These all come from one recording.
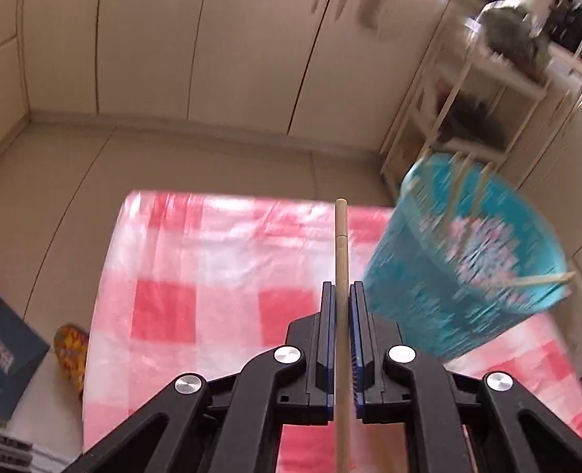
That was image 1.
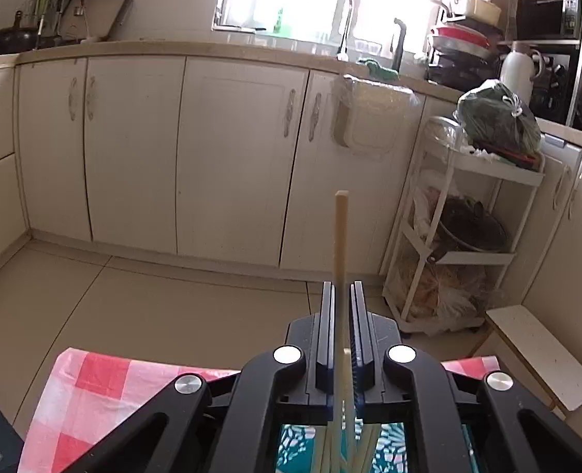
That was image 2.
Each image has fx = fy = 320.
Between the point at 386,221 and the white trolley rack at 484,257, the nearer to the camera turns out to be the white trolley rack at 484,257.
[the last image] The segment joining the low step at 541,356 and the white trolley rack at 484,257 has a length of 36.4 centimetres.
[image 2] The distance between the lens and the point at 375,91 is 71.2 centimetres.
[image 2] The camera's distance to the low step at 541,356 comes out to 54.3 centimetres.
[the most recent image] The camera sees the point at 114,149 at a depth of 90.1 centimetres.
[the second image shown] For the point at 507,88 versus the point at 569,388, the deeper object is the point at 507,88.
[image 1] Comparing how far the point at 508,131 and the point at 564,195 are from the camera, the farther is the point at 508,131.
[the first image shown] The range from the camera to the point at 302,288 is 29.3 centimetres.
